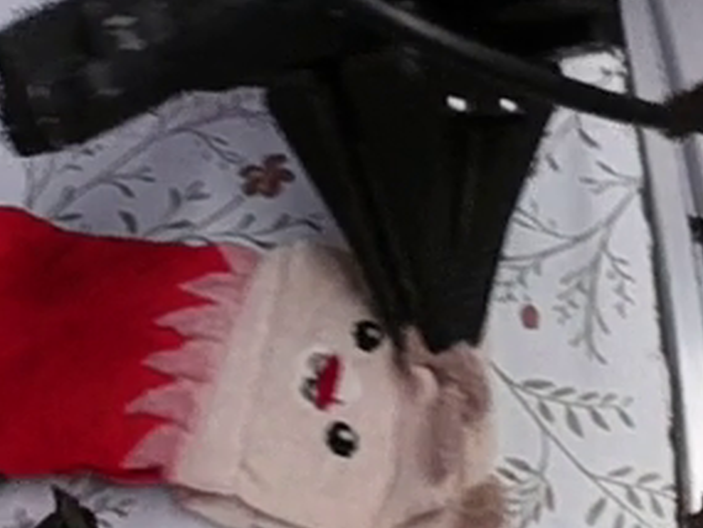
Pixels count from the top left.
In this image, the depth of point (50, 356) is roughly 9in.
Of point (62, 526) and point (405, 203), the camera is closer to point (62, 526).
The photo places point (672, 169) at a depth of 10in.
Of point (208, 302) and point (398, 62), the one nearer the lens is point (398, 62).
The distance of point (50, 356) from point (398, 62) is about 5in.
